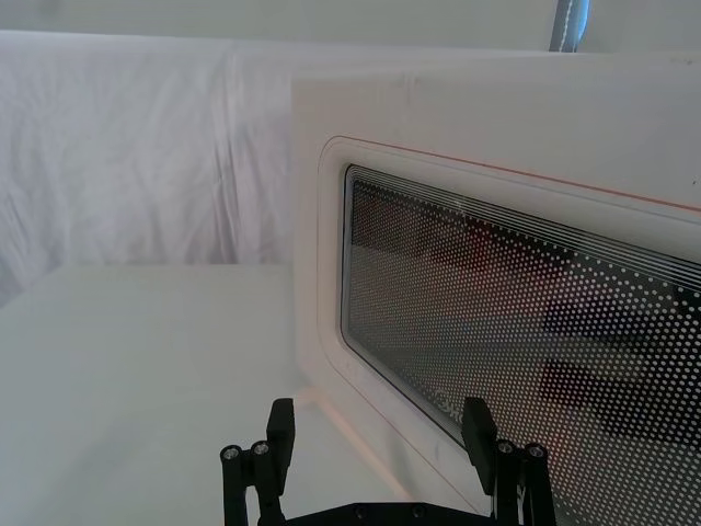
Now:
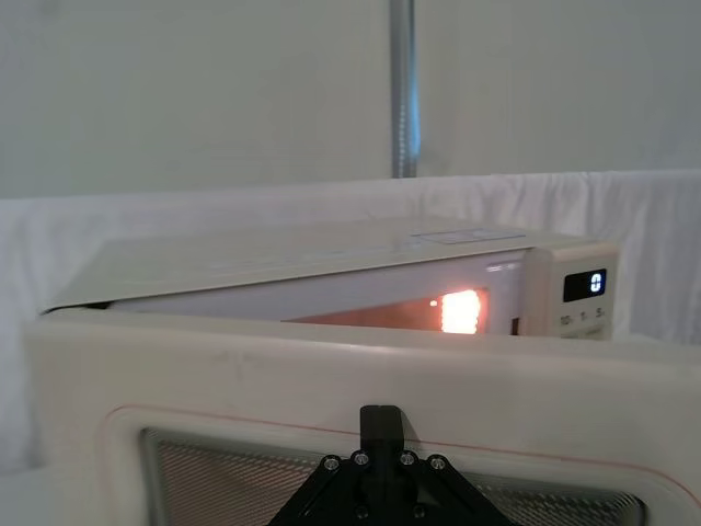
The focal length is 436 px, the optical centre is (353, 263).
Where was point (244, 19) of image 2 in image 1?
out of view
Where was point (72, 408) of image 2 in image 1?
[324, 133]
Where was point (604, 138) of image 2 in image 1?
out of view
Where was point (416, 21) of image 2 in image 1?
out of view
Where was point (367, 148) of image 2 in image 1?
[527, 28]
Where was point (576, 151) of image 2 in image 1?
out of view
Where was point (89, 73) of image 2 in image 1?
out of view
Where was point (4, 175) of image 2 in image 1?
[198, 28]
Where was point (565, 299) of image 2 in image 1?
out of view
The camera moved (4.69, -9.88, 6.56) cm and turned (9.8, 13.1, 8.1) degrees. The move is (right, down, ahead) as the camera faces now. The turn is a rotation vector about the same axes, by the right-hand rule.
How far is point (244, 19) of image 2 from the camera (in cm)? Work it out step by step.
Same point in image 1: out of view, so can't triangulate
Estimated depth ≈ 76.9 cm
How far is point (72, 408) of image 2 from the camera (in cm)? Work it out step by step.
Same point in image 1: (324, 133)
Lens distortion: small
With the camera's turn undone = (324, 133) rotated by (-9.8, -13.1, -8.1) degrees = (210, 219)
Disparity in y = 219 - 408 = -189 px
Pixels from centre = 219 - 263 = -44 px
Depth = (focal length · move down - pixels from centre · move ahead) / disparity = (436 · (-9.88) - (-44) · 6.56) / (-189) = (-4307.68 - (-288.64)) / (-189) = -4019.04 / (-189) = 21.3 cm
